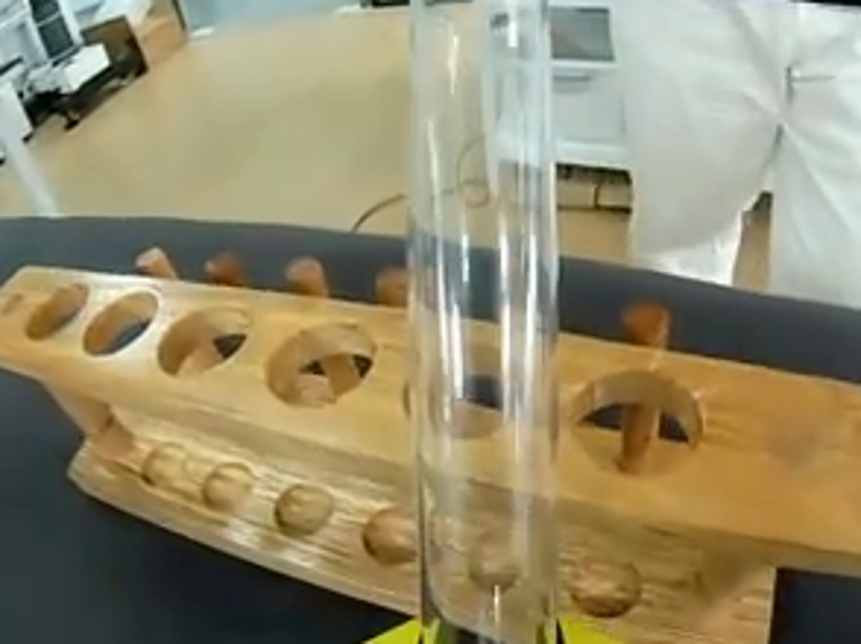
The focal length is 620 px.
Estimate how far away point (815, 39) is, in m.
0.371
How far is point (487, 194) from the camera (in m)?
0.088
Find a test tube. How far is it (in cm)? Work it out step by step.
Location: (484, 259)
Opposite edges: (417, 478), (552, 478)
Span in pixels = 552 − 417 = 135 px
Real span ≈ 2.0 cm
Depth = focal length × real span ÷ span in pixels = 620 × 2.0 ÷ 135 = 9.2 cm
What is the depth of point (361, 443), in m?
0.100
